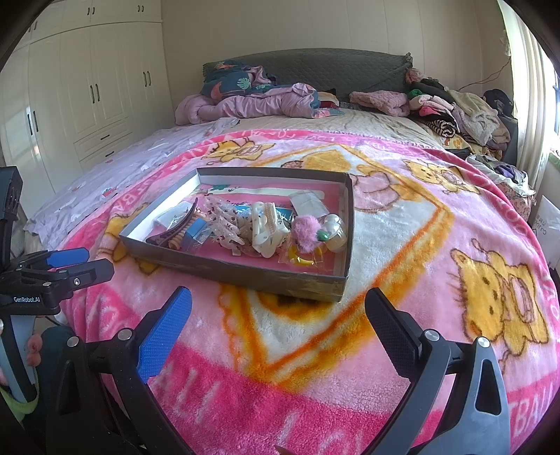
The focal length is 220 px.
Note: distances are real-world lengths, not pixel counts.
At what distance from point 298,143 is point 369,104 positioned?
1185mm

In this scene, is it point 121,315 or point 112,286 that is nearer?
point 121,315

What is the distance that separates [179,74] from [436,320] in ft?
10.457

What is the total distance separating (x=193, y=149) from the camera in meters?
0.633

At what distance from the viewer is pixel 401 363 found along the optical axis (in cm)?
6.2

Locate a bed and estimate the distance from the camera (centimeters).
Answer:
[385,147], 60.2 centimeters

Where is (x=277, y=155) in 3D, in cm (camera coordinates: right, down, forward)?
(-0.1, -19.4, 54.1)

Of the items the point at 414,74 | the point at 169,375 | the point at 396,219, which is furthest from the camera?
the point at 414,74

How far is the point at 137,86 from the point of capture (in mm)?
1693

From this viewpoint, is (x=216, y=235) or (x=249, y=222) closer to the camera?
(x=216, y=235)

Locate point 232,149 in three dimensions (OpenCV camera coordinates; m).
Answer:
(-0.142, -0.252, 0.632)

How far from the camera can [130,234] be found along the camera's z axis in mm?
262

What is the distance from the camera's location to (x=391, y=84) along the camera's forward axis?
1394mm

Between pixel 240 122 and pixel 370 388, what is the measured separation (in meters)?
1.360

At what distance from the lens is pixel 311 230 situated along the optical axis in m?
0.211

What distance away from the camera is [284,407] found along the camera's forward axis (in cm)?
12.6

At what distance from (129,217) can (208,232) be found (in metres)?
0.266

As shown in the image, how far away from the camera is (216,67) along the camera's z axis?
1.418 m
